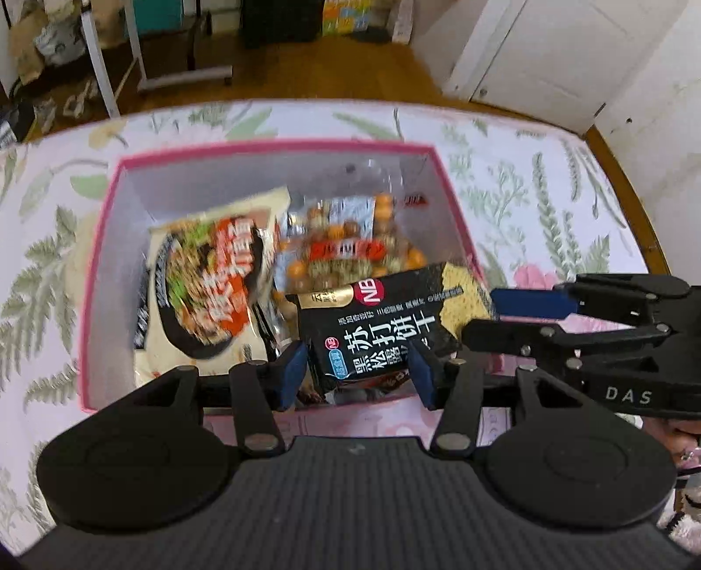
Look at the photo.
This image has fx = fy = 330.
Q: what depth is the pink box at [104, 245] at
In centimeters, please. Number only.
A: 19.9
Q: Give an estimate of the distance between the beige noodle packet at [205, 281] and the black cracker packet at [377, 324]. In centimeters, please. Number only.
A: 13.5
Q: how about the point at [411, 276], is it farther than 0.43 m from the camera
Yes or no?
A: no
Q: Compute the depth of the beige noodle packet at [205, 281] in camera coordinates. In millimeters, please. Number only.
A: 230
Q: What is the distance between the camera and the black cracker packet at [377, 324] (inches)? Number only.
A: 7.4
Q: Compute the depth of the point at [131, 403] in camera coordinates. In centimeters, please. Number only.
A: 6.7
